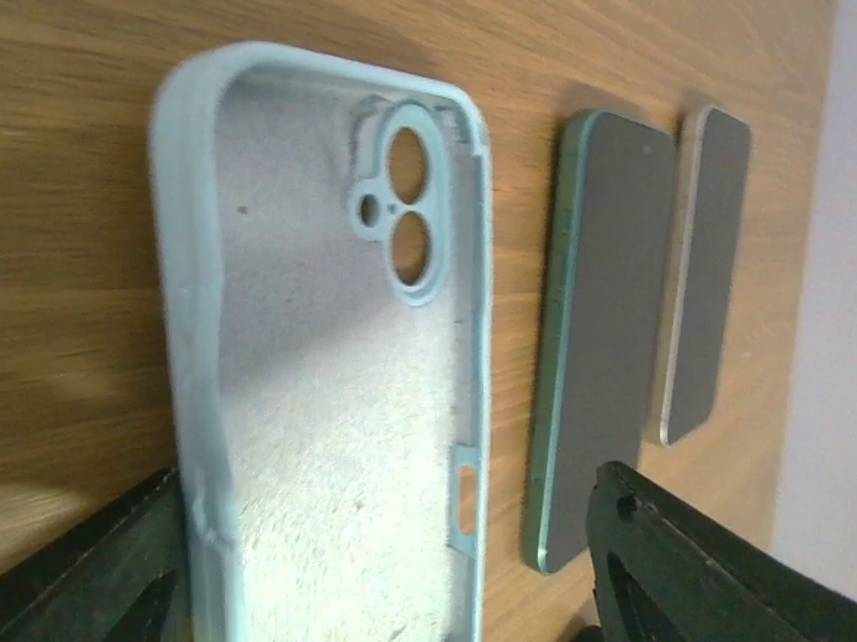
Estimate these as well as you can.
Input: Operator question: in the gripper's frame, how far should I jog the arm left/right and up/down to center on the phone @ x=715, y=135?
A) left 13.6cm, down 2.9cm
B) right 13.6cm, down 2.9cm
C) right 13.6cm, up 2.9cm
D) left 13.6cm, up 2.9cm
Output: C) right 13.6cm, up 2.9cm
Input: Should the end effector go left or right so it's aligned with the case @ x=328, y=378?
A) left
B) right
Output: A) left
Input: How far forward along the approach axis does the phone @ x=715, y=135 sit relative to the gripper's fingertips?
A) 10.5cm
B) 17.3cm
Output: B) 17.3cm
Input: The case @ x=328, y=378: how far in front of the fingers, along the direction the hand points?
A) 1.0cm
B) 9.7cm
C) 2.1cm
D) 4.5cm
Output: C) 2.1cm
